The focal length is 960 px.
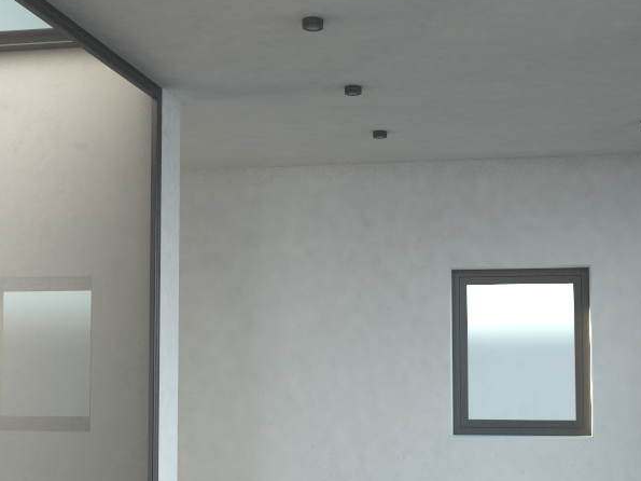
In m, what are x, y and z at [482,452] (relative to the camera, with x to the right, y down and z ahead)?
(1.04, 1.36, 6.02)

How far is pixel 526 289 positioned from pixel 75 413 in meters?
3.53

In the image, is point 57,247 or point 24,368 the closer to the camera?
point 24,368

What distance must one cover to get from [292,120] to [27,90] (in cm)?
205

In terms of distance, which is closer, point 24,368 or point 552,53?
point 24,368

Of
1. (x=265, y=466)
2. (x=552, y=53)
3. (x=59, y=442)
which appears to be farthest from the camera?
(x=265, y=466)

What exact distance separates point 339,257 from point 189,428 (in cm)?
154

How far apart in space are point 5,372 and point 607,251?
13.3ft

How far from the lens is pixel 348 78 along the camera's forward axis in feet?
14.6

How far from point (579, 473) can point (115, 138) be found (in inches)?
142

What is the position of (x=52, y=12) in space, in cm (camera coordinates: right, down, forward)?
(-97, -82, 356)

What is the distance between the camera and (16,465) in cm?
319

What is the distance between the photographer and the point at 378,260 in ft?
20.7

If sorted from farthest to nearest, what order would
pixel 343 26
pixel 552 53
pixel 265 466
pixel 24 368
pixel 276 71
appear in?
pixel 265 466 > pixel 276 71 > pixel 552 53 > pixel 343 26 > pixel 24 368

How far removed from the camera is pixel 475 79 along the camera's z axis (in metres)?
4.44

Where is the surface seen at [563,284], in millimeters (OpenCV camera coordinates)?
(1611, 288, 6254)

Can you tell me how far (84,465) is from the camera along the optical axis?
12.1ft

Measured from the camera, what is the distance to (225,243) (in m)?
6.53

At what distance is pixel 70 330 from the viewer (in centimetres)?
361

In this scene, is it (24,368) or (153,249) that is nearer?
(24,368)

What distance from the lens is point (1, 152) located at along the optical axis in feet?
10.4

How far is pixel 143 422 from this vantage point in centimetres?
428

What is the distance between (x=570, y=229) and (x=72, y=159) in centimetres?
350
